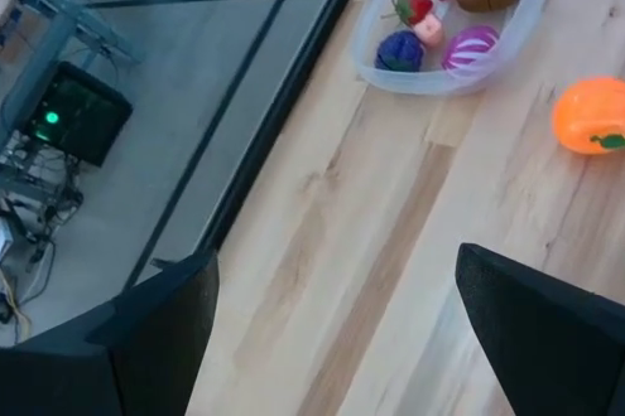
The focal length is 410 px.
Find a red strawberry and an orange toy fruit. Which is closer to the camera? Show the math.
Red strawberry: at (413, 5), depth ~ 43.2 cm
Orange toy fruit: at (599, 107), depth ~ 27.9 cm
Compare the depths: 27.9 < 43.2
Closer to the camera: orange toy fruit
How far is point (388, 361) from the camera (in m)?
0.34
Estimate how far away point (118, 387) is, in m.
0.06
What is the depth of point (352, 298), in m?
0.38
